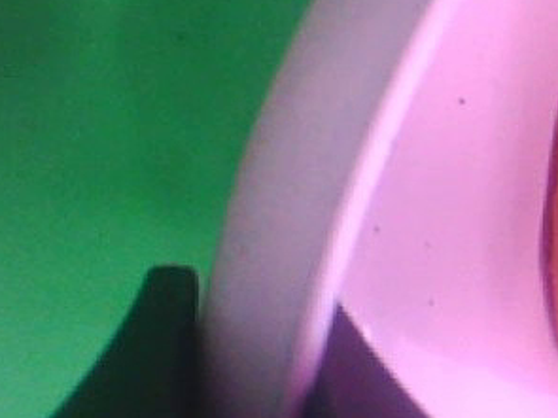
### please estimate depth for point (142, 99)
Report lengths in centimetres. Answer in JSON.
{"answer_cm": 19.5}

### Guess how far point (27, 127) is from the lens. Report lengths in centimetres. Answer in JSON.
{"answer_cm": 18.2}

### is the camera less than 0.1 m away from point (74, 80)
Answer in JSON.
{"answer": false}

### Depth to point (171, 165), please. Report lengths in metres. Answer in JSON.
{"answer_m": 0.204}

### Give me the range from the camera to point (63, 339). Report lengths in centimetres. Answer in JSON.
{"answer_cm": 20.3}

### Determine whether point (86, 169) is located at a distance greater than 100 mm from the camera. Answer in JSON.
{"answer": true}

